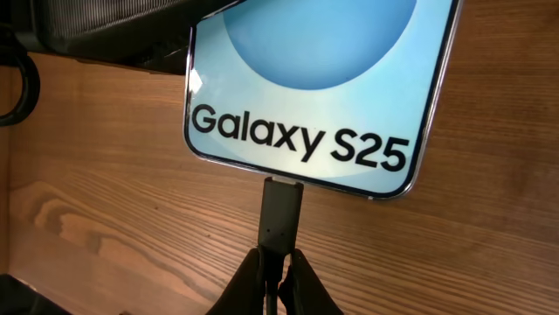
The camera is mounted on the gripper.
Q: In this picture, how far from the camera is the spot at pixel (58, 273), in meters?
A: 0.557
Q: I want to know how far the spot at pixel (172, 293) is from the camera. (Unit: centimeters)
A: 42.0
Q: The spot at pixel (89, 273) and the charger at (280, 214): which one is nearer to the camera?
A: charger at (280, 214)
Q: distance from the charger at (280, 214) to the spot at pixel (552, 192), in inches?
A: 10.5
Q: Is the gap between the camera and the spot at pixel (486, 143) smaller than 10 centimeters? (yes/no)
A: no
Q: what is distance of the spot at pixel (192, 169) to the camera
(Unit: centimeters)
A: 39.9
